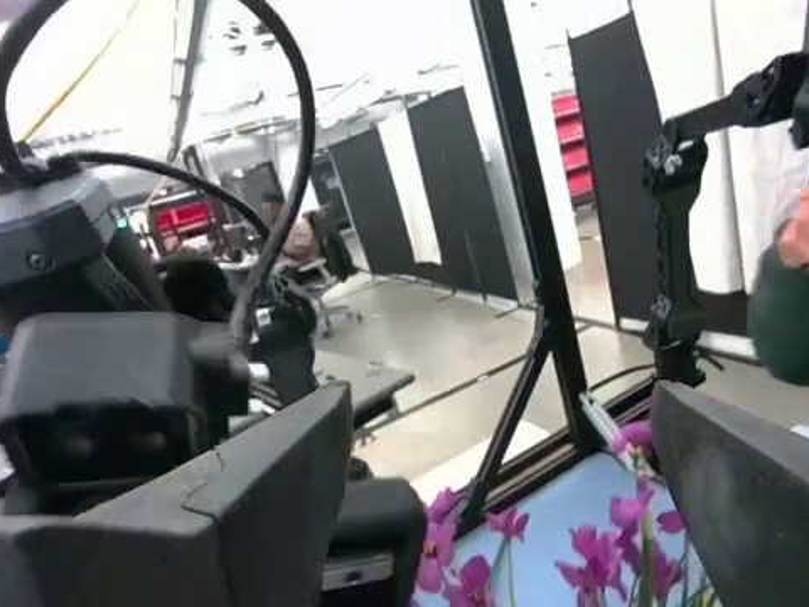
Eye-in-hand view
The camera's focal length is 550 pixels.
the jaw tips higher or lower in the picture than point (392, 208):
lower
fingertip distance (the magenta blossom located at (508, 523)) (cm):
27.8
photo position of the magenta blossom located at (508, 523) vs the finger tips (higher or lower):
lower
